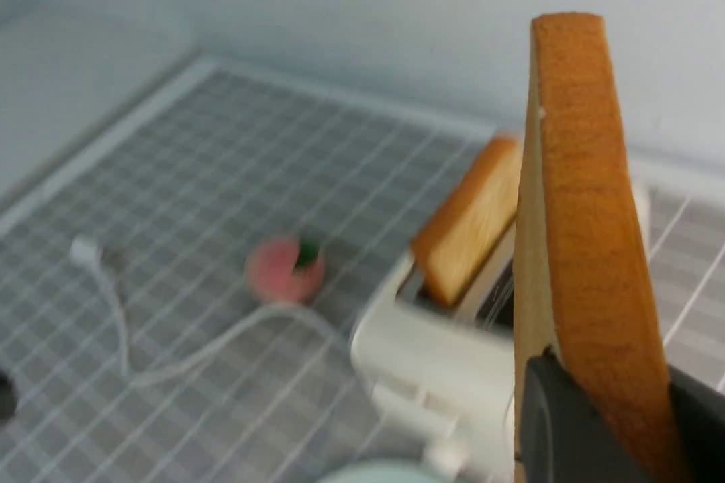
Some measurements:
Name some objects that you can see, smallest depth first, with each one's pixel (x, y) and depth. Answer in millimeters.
- white toaster: [442, 376], 354 mm
- pink apple: [276, 272], 588 mm

